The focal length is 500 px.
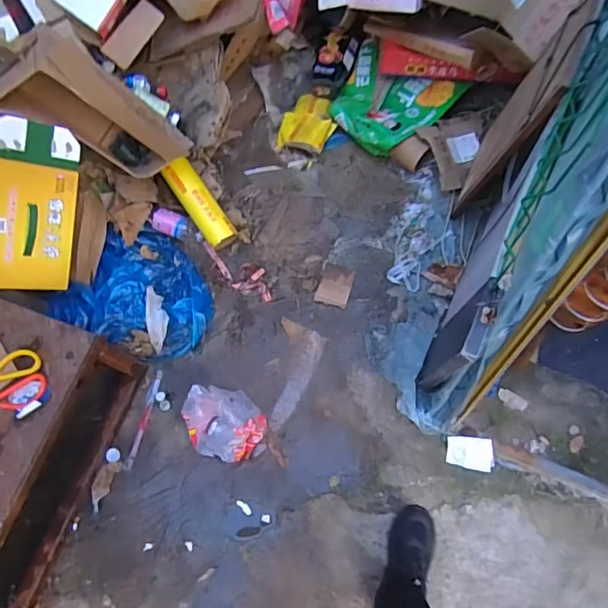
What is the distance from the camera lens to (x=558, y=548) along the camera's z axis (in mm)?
1173

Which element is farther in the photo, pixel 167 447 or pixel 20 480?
pixel 167 447

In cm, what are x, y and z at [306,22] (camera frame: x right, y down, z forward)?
(0.6, -87.6, 156.7)

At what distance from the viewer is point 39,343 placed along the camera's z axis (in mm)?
1076

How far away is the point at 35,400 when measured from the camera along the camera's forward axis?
1.02 metres

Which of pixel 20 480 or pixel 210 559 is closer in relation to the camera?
pixel 20 480

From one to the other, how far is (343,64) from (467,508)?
129.8 centimetres

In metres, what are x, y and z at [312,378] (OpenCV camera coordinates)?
(0.023, 0.200, 1.349)

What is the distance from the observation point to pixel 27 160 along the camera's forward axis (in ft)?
3.50

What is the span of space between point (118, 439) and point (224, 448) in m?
0.29

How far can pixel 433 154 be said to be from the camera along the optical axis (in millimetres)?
1440

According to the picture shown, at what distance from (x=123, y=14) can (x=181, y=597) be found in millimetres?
1473

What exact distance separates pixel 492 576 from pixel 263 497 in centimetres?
56.8

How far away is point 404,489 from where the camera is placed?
125.6 cm

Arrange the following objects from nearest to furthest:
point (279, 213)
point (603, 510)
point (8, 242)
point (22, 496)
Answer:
point (22, 496) < point (8, 242) < point (603, 510) < point (279, 213)

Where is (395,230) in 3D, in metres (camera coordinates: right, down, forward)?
(0.268, -0.216, 1.475)

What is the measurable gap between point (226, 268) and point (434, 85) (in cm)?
85.0

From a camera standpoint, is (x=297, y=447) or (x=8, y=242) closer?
(x=8, y=242)

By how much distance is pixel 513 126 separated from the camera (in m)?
1.17

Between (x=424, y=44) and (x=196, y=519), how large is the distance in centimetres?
141.9

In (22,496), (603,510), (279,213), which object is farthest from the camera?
(279,213)

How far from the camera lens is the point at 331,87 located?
151.2 centimetres

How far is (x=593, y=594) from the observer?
114.9 centimetres
